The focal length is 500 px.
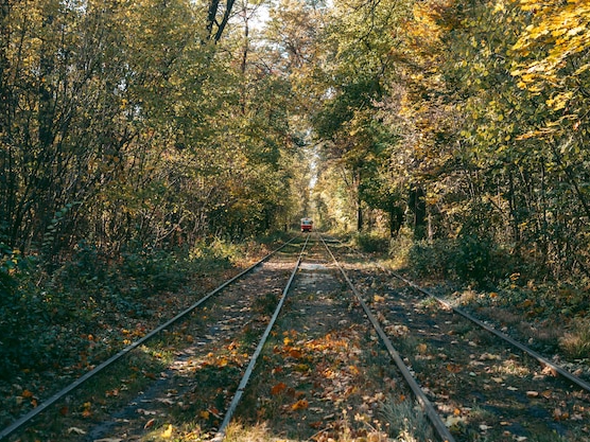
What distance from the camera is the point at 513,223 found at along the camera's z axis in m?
14.3

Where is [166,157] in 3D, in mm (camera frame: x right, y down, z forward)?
(-3701, -1829, 14460)

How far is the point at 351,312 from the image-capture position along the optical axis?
11.2m

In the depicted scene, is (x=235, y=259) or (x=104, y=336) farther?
(x=235, y=259)

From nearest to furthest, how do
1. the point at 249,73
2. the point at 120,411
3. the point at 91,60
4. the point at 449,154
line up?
the point at 120,411
the point at 91,60
the point at 449,154
the point at 249,73

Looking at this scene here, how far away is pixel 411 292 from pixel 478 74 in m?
6.30

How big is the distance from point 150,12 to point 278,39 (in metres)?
22.1

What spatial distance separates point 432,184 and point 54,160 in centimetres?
1205

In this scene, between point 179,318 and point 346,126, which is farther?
point 346,126

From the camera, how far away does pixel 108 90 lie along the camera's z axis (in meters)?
10.6

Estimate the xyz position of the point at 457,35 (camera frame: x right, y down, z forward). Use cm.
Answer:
(386, -440, 1173)

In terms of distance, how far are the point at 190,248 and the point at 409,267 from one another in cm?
888

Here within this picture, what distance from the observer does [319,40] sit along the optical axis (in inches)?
1112

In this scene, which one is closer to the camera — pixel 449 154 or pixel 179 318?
pixel 179 318

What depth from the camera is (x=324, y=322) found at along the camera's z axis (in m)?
10.2

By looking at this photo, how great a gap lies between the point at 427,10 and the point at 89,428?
14028 mm

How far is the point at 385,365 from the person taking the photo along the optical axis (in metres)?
7.14

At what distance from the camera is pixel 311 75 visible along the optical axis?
968 inches

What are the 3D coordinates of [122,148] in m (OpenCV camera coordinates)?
(-4.26, -1.78, 12.46)

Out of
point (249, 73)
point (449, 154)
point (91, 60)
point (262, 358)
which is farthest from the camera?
point (249, 73)

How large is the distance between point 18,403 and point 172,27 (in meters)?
9.99

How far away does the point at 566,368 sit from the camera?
22.9 ft

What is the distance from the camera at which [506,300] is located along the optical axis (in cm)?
1129
